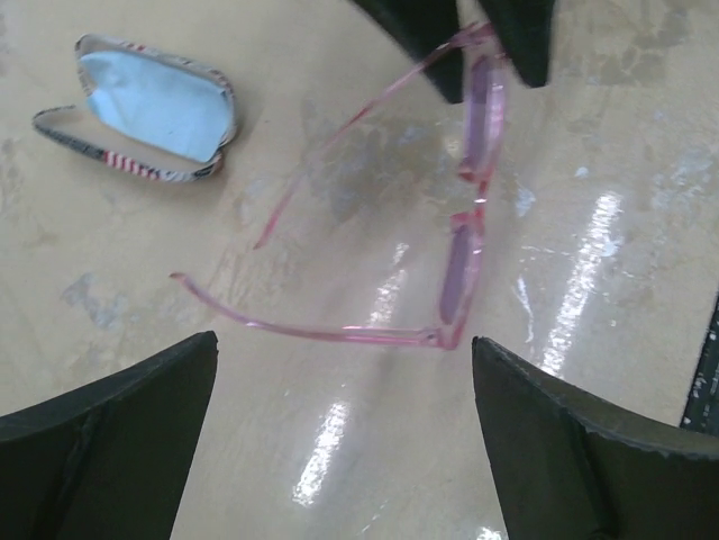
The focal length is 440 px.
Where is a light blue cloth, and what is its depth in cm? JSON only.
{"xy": [158, 104], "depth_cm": 37.1}
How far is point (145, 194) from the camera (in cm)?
37.5
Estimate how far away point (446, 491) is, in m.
0.293
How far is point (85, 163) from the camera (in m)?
0.391
